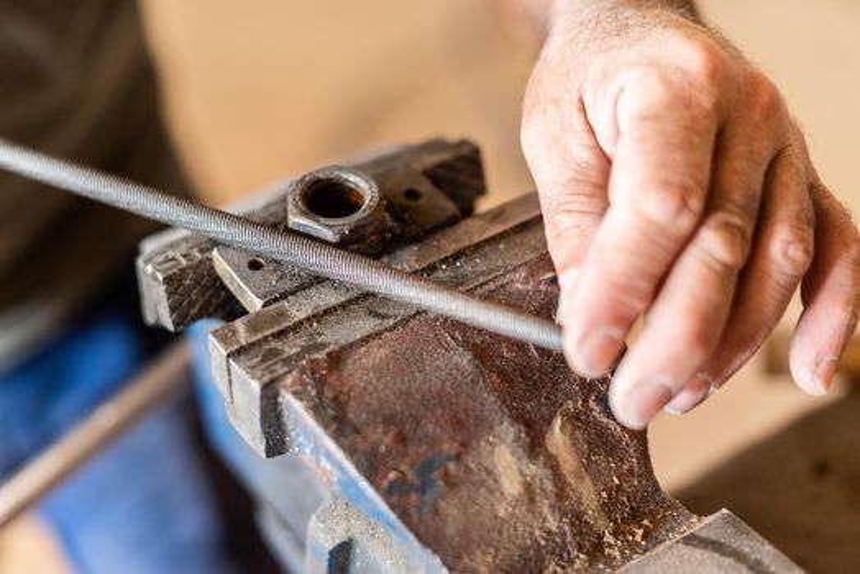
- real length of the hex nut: 2.8cm
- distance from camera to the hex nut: 41.5cm
